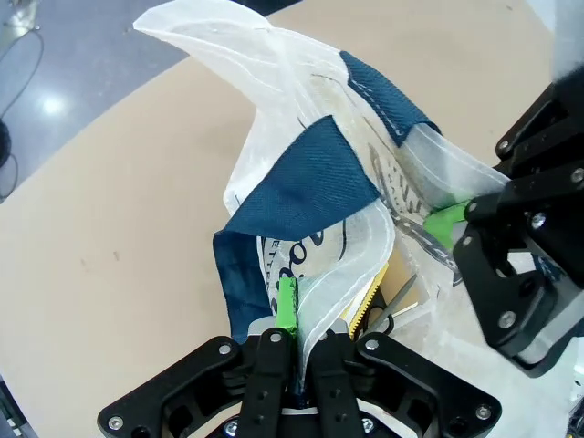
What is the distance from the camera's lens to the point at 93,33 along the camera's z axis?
4.411ft

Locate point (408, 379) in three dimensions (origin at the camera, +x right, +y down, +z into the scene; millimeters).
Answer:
(34, 45, 85)

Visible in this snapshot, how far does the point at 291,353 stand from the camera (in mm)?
106

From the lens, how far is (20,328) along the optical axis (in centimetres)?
38.3

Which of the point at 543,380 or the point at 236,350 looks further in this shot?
the point at 543,380

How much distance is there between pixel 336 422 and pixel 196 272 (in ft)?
1.106

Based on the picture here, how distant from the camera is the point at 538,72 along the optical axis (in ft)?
1.311

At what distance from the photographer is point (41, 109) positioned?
4.344 feet

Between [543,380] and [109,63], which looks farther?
[109,63]

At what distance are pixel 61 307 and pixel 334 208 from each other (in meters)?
0.448

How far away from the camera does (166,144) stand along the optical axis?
1.297 ft

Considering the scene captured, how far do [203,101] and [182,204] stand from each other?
0.446 feet

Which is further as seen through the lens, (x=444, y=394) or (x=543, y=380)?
(x=543, y=380)

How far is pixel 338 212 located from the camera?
0.426 ft

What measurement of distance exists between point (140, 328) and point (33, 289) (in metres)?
0.201

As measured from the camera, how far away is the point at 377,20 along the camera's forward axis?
40.2cm

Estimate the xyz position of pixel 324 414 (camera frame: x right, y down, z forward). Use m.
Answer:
(0.009, 0.049, 0.075)
